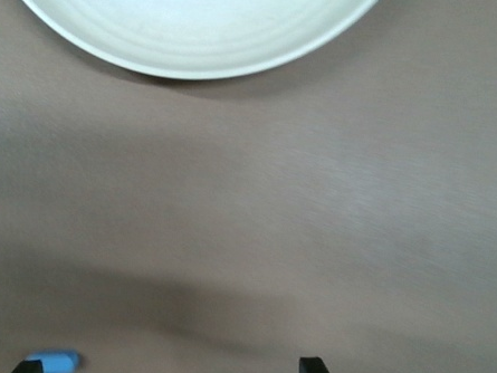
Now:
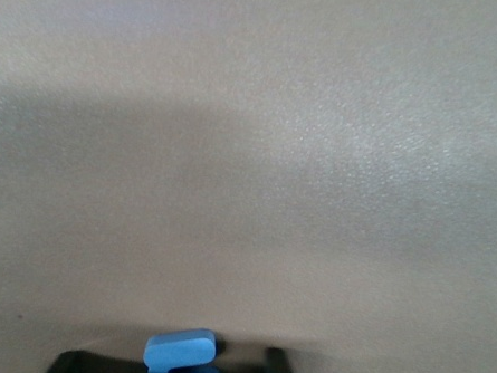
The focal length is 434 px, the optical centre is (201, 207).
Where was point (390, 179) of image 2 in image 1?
[199, 261]
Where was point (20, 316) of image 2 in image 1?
out of view
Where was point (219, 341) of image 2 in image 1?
[80, 360]
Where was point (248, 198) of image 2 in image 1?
[104, 265]
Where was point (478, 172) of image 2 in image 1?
[259, 262]
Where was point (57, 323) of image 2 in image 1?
out of view
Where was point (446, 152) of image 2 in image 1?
[237, 247]
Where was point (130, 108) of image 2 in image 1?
[31, 201]
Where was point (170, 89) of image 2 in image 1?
[57, 192]
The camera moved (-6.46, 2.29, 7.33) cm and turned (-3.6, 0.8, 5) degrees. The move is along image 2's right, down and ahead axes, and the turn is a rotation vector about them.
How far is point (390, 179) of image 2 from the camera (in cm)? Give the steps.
Same point in image 1: (199, 261)
Lens distortion: small
Corrected for the turn = (199, 261) rotated by (3.6, -0.8, -5) degrees = (196, 234)
Shift in x = 196 - 390 = -194 px
Pixels from centre = 196 - 201 = -5 px
Depth = (focal length * move right - pixels from centre * move ahead) / shift = (434 * (-6.46) - (-5) * 7.33) / (-194) = (-2803.64 - (-36.65)) / (-194) = -2766.99 / (-194) = 14.3 cm
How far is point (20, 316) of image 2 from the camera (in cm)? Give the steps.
Same point in image 1: out of view, so can't triangulate
Depth by eye ≈ 14.7 cm
